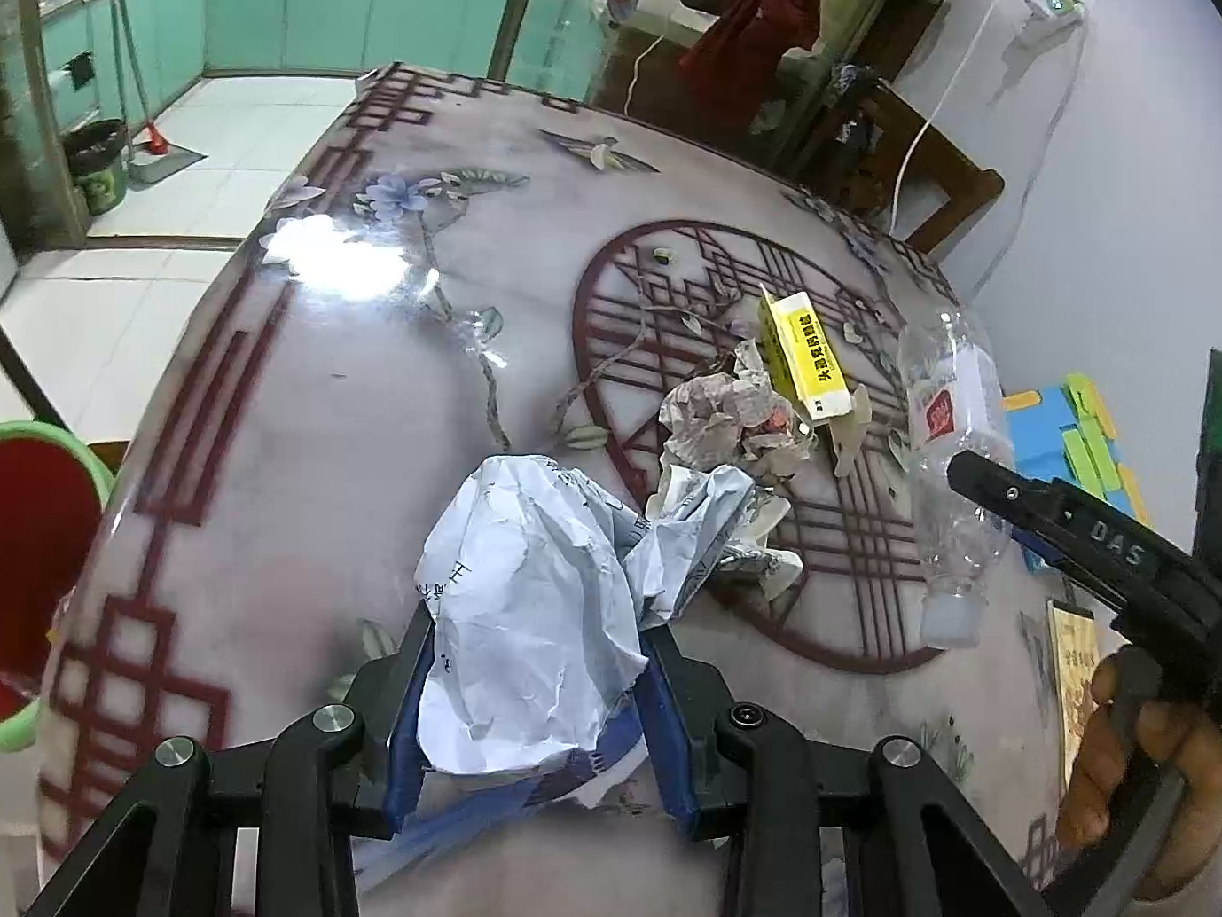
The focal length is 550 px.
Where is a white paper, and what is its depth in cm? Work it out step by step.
Location: (542, 576)
Opposite edges: (437, 523), (642, 655)
Size in pixels = √((642 − 437)² + (655 − 523)²) = 244 px
Real size ≈ 4.4 cm
Distance = focal length × real size ÷ size in pixels = 550 × 4.4 ÷ 244 = 9.9 cm
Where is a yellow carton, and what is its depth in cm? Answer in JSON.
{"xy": [802, 364], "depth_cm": 35.8}
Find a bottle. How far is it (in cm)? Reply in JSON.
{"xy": [945, 359], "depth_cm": 21.2}
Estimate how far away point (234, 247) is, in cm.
127.7
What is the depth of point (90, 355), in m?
1.006
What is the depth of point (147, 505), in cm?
21.9
